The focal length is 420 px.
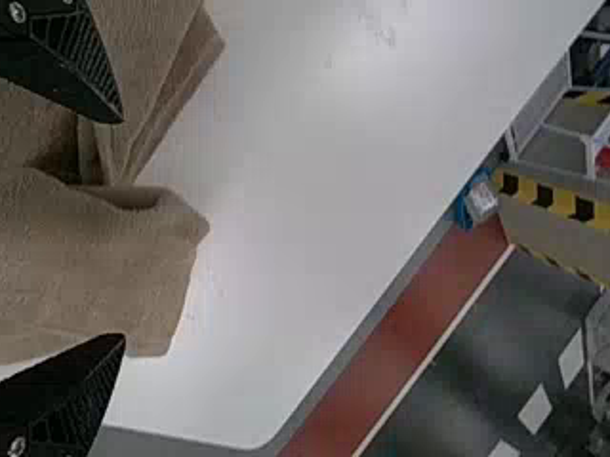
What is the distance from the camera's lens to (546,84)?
2.204 metres

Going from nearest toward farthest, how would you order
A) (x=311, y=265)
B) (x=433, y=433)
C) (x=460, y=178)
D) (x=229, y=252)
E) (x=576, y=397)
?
(x=229, y=252) < (x=311, y=265) < (x=460, y=178) < (x=433, y=433) < (x=576, y=397)

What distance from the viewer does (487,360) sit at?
12.598 ft

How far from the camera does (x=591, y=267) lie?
2448 millimetres

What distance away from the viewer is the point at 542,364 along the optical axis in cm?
534.5

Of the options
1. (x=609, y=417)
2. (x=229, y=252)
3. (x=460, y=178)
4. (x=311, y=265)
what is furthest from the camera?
(x=609, y=417)

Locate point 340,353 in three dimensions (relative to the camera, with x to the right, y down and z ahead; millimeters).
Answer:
(183, 658, 2189)

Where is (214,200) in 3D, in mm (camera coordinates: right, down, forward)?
(-84, -25, 378)

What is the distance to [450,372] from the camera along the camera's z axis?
3.375 metres

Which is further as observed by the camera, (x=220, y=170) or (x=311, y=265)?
(x=311, y=265)

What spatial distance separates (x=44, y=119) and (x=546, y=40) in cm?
67.1

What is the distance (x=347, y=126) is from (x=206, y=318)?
253 millimetres

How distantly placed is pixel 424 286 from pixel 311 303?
2.077 meters

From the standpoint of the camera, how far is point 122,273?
30.0cm

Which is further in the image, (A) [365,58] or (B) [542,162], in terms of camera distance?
(B) [542,162]

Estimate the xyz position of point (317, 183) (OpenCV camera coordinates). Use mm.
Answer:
(13, -49, 450)

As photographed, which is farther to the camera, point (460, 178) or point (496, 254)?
point (496, 254)

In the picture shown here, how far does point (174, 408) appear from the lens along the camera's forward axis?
0.454m

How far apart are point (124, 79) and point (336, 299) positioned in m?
0.382

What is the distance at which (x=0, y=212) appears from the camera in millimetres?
234

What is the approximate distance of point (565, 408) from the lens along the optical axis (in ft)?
25.722

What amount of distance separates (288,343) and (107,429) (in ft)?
4.186

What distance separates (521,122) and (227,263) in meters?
2.236
